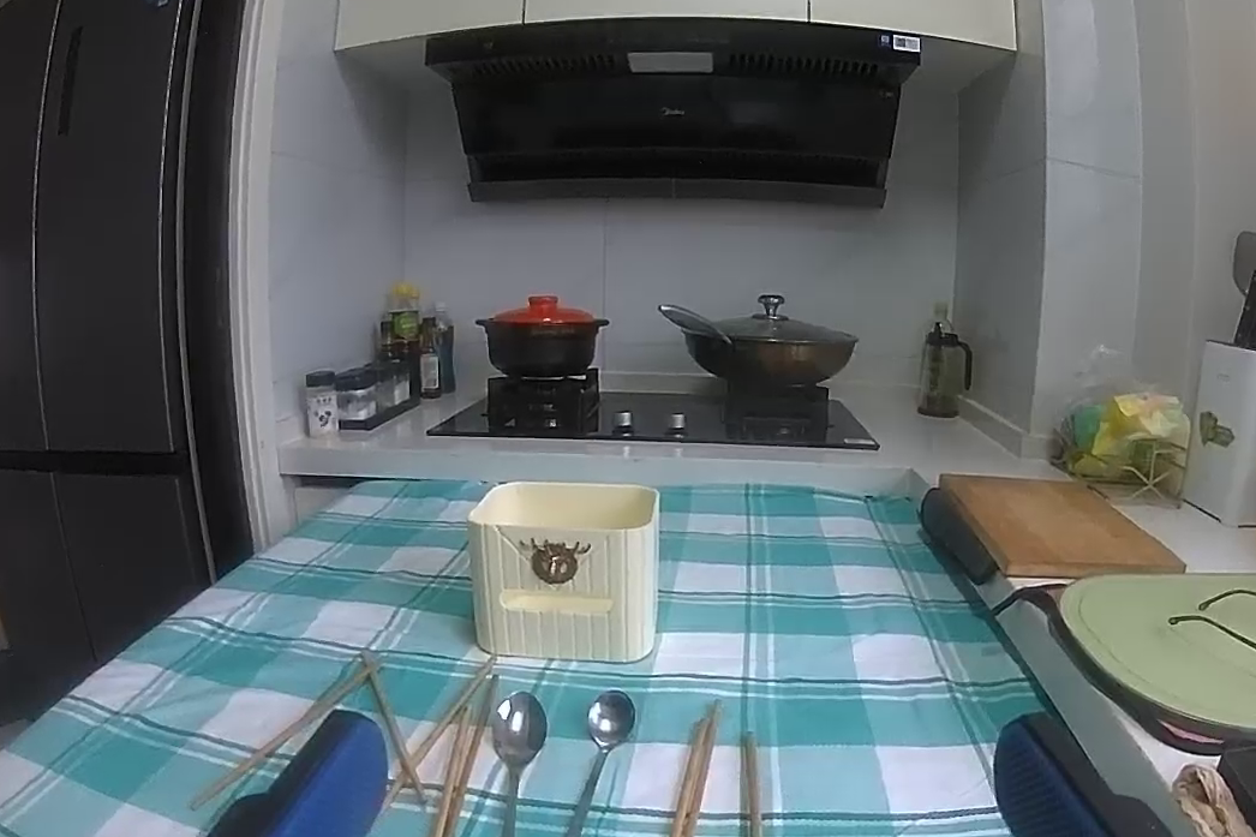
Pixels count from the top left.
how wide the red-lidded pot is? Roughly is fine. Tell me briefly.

Something like 0.2m.

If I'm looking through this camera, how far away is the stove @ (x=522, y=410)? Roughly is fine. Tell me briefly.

Close to 1.3m.

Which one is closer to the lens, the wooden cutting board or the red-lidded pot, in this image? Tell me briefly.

The wooden cutting board.

